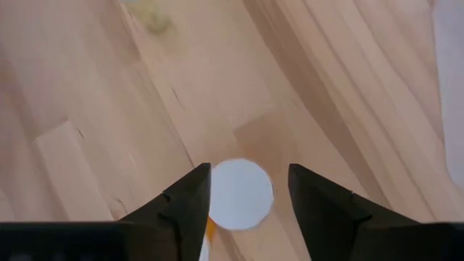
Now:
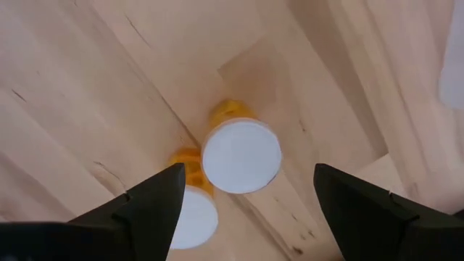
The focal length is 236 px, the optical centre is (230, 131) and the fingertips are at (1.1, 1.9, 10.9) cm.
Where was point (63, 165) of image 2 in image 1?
[90, 197]
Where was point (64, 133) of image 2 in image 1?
[101, 169]
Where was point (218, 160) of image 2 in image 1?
[224, 196]
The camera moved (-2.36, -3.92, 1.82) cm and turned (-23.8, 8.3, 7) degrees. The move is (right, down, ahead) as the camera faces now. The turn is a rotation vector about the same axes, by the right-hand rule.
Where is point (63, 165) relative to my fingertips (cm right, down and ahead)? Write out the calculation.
Match in image 1: (90, 197)
Lens distortion: small
Without the rotation = (90, 197) rotated by (23.8, -8.3, -7) degrees = (51, 118)
Disparity in y = 118 - 165 = -47 px
Pixels from centre = 118 - 131 = -13 px
Depth = (focal length · move down - pixels from centre · move ahead) / disparity = (236 · (-3.92) - (-13) · 1.82) / (-47) = (-925.12 - (-23.66)) / (-47) = -901.46 / (-47) = 19.2 cm
Right of the camera ≈ -13.8 cm
Down from the camera ≈ 2.8 cm
From the fingertips = (right, down, depth) - fingertips = (-13.8, 2.8, 19.2) - (1.1, 1.9, 10.9) = (-14.9, 0.9, 8.3) cm
Between the fingers? no
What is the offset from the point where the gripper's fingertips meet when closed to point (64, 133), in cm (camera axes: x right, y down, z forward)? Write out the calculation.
Match in image 1: (101, 169)
Lens distortion: small
Without the rotation = (101, 169) rotated by (23.8, -8.3, -7) degrees = (51, 88)
Disparity in y = 88 - 133 = -45 px
Pixels from centre = 88 - 131 = -43 px
Depth = (focal length · move down - pixels from centre · move ahead) / disparity = (236 · (-3.92) - (-43) · 1.82) / (-45) = (-925.12 - (-78.26)) / (-45) = -846.86 / (-45) = 18.8 cm
Right of the camera ≈ -13.4 cm
Down from the camera ≈ 0.2 cm
From the fingertips = (right, down, depth) - fingertips = (-13.4, 0.2, 18.8) - (1.1, 1.9, 10.9) = (-14.5, -1.7, 7.9) cm
Between the fingers? no
